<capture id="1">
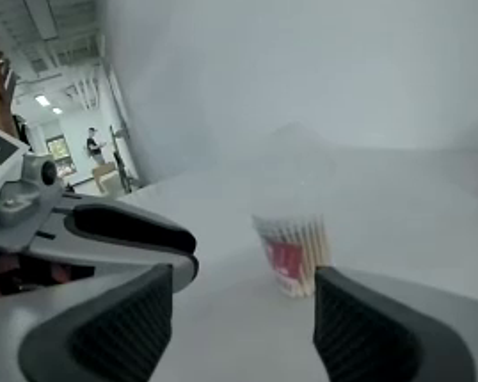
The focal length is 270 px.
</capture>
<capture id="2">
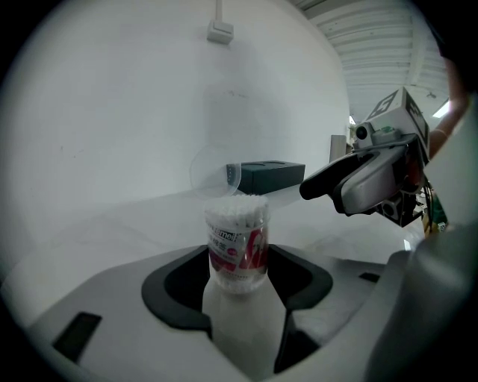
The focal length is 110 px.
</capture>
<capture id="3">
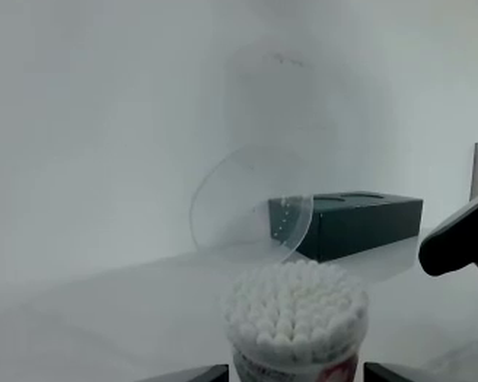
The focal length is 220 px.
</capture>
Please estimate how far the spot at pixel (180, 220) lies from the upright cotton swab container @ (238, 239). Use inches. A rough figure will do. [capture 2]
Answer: 7in
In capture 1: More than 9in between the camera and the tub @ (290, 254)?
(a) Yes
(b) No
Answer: (b)
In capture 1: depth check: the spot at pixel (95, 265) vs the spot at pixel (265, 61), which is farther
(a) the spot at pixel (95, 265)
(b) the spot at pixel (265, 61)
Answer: (b)
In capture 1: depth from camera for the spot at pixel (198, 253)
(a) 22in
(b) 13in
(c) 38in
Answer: (b)
